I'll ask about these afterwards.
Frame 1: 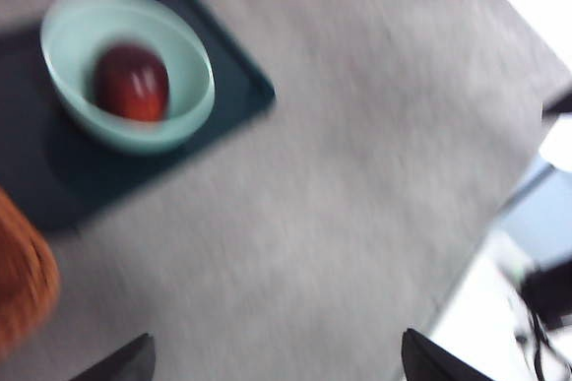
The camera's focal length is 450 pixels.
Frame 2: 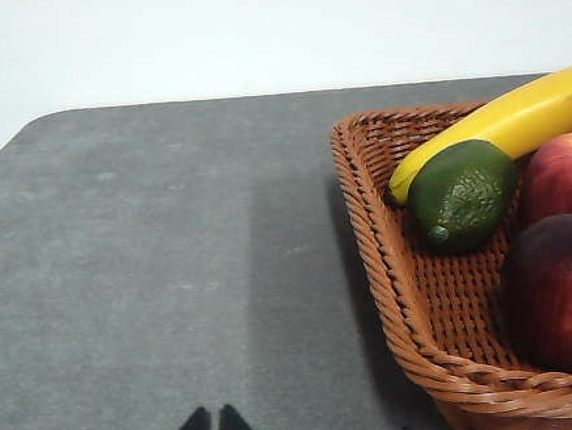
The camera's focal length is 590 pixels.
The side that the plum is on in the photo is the right.
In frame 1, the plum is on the left.
